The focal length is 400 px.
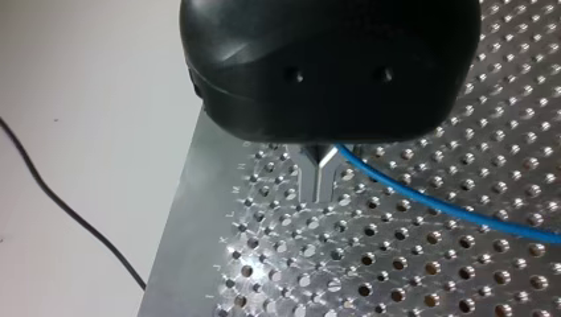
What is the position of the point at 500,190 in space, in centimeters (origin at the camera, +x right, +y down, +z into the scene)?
(14.5, 1.6, 27.1)

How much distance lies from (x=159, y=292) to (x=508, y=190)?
0.814 ft

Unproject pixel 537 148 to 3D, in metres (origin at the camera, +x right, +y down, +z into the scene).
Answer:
(0.173, -0.013, 0.275)

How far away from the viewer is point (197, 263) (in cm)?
28.9

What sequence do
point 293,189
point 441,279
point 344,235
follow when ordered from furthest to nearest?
point 293,189 → point 344,235 → point 441,279

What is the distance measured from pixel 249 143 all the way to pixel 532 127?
20.6cm

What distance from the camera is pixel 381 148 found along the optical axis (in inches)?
11.73

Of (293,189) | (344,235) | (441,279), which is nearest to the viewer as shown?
(441,279)

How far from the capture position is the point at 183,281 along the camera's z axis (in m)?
0.285

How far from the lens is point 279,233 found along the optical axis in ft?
0.940

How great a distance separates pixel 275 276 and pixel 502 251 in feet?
0.477

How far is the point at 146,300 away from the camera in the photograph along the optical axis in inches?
11.22

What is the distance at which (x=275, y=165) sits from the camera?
0.310 m

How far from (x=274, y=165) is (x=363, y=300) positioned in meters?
0.117

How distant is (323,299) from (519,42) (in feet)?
0.807

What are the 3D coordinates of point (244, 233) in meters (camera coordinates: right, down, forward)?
(-0.029, 0.048, 0.292)

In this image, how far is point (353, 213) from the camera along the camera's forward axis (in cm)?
28.3

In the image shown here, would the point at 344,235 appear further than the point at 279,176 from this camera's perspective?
No

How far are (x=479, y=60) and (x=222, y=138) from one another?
8.32 inches

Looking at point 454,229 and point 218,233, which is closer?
point 454,229

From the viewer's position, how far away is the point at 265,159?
315 millimetres

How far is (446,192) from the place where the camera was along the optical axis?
0.274m

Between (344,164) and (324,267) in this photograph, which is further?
(344,164)
